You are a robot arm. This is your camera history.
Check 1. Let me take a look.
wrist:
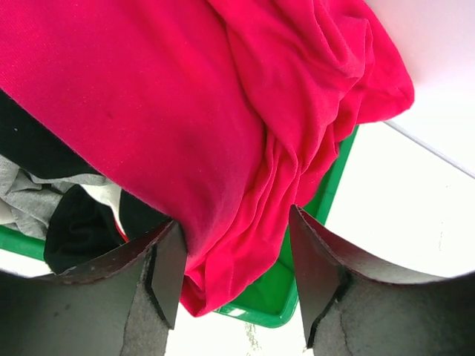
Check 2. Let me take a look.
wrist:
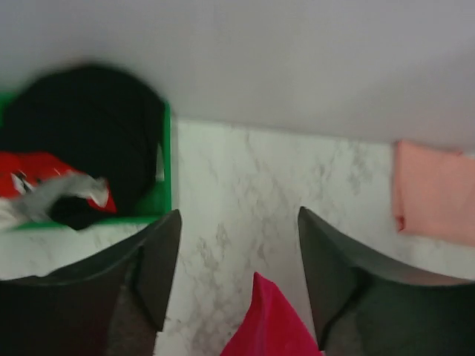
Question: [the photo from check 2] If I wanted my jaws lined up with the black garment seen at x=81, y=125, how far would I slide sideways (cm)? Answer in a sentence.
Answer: Seen from the wrist camera, the black garment seen at x=81, y=125 is offset from the fingertips by 22 centimeters left.

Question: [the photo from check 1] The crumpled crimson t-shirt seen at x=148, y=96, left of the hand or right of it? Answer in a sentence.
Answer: The crumpled crimson t-shirt seen at x=148, y=96 lies to the gripper's left.

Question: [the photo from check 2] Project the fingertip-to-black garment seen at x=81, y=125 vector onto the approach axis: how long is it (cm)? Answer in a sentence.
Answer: The fingertips would draw even with the black garment seen at x=81, y=125 after a forward move of 23 centimeters.

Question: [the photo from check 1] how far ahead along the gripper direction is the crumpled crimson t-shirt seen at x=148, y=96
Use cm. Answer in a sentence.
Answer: The gripper's remaining advance to be level with the crumpled crimson t-shirt seen at x=148, y=96 is 2 centimeters.

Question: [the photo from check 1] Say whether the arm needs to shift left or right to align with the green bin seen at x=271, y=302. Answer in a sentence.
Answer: Relative to the end effector, the green bin seen at x=271, y=302 falls on the right.

